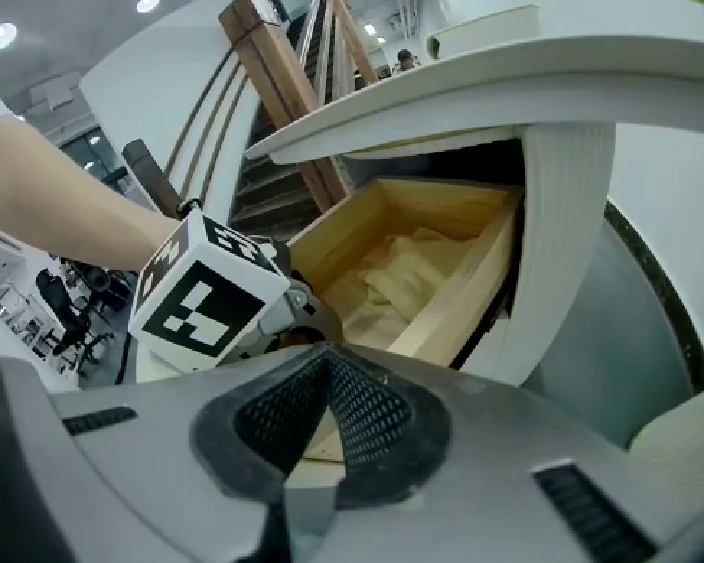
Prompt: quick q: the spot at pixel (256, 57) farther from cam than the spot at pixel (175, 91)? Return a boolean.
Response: False

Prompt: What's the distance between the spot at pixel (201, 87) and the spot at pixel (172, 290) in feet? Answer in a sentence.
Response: The straight-line distance between the spot at pixel (201, 87) and the spot at pixel (172, 290) is 9.0 feet.

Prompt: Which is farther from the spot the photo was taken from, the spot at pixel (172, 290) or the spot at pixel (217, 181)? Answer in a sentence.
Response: As for the spot at pixel (172, 290) and the spot at pixel (217, 181), the farther away is the spot at pixel (217, 181).

